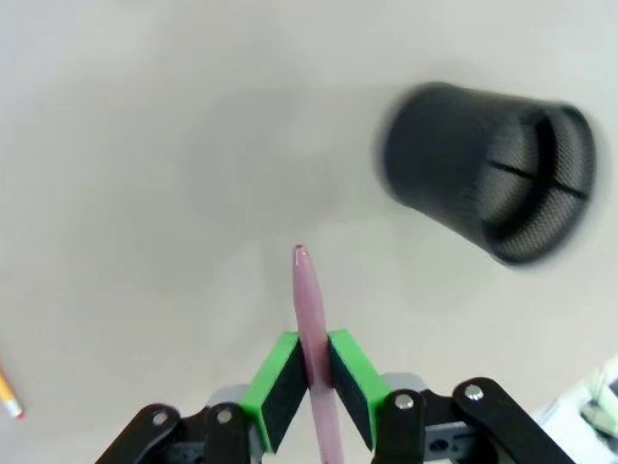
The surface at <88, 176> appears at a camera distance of 21.1 cm.
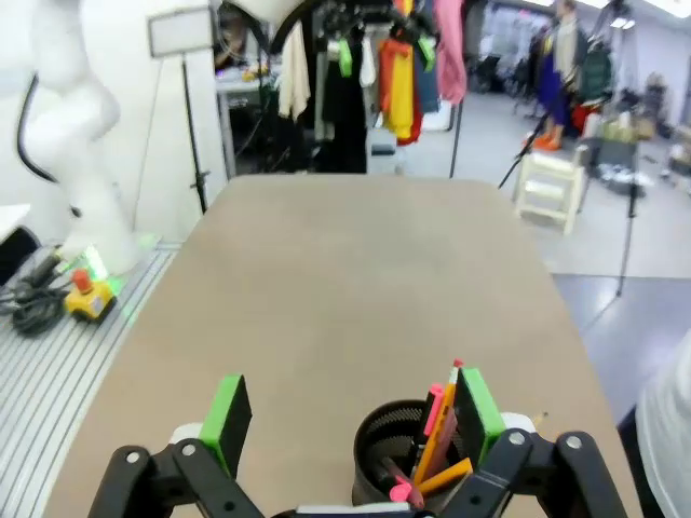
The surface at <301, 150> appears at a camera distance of 293.7 cm.
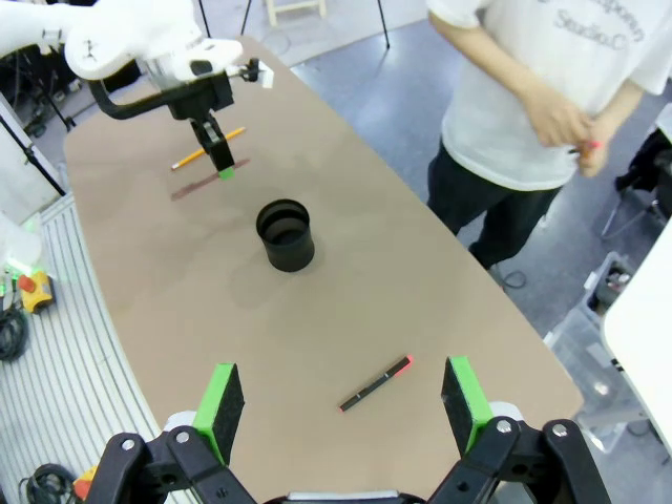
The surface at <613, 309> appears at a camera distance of 58.8 cm.
